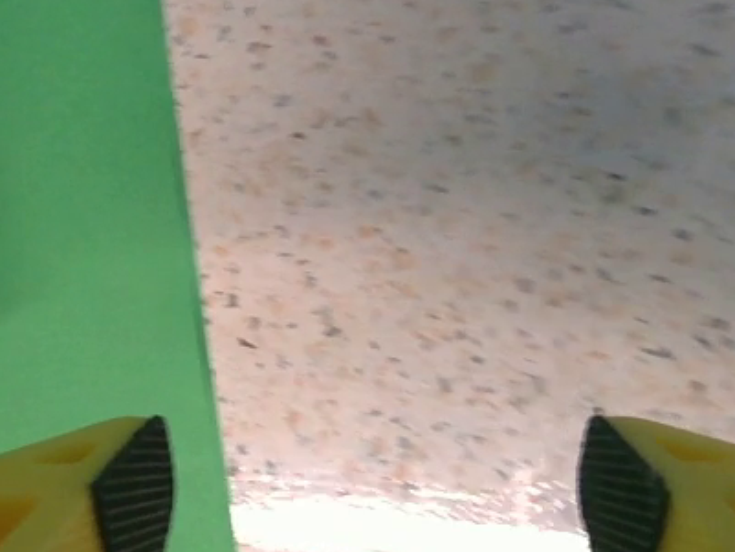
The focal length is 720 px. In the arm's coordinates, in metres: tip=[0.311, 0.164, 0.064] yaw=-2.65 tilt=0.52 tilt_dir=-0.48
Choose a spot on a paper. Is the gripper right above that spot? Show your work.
Paper: pixel (6, 145)
Going straight down, the gripper lands at: (459, 347)
Gap right in the picture: about -0.113 m
Gap up in the picture: about 0.043 m
Picture right, in the arm's axes = (cos(yaw), sin(yaw)) = (cos(-2.65), sin(-2.65)) = (-0.882, -0.472)
Picture up, in the arm's axes = (-sin(yaw), cos(yaw)) = (0.472, -0.882)
Move = gap right * picture right + gap up * picture up = -0.113 * (-0.882, -0.472) + 0.043 * (0.472, -0.882) = (0.120, 0.015) m
Target = tip + move = (0.311, 0.164) + (0.120, 0.015) = (0.431, 0.179) m
Length of the move = sqrt(0.120^2 + 0.015^2) = 0.121 m
Lined up (within 0.02 m)? 0.121 >= 0.02, so no
